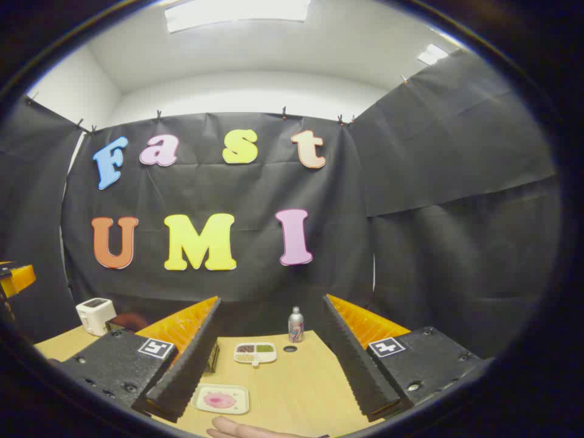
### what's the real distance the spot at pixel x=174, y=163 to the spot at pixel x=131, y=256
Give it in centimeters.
60 cm.

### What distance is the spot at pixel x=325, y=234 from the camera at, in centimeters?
106 cm.

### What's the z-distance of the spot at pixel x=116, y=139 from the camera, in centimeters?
75 cm.

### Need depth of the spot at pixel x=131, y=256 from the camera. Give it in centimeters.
72 cm.

